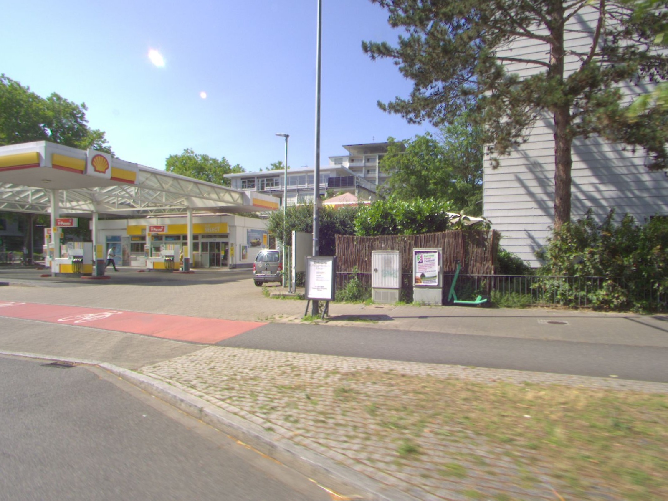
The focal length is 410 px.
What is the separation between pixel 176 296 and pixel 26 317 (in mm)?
4104

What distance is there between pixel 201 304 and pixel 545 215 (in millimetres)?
12369

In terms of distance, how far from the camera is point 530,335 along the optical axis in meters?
7.17

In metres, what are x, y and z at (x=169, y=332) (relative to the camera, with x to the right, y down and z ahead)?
(-3.20, 1.54, 8.12)

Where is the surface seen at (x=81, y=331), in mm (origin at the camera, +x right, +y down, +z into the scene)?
(-5029, 1566, 8400)

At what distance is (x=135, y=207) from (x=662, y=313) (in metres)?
44.0

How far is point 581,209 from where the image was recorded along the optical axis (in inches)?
571

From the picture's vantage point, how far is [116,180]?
21.5m

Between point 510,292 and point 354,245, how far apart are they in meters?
4.40

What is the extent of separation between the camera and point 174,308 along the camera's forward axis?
435 inches

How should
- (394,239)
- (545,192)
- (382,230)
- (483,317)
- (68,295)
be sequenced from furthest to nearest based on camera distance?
(545,192)
(68,295)
(382,230)
(394,239)
(483,317)

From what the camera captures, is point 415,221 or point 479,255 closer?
point 479,255

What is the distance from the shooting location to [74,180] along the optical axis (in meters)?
22.0

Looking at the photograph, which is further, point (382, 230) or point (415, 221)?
point (382, 230)

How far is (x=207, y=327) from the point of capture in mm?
8467

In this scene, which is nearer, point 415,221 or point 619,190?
point 415,221

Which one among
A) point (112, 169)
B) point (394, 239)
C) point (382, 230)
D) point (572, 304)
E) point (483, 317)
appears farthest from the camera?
point (112, 169)

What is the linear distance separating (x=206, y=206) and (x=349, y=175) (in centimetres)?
2658

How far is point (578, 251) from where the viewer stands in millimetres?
10153

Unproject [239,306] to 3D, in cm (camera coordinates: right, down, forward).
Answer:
(-256, 147, 1131)

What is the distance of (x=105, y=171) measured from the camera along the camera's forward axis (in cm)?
2062

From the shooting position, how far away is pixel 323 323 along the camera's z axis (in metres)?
8.57

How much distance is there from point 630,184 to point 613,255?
6.02 m
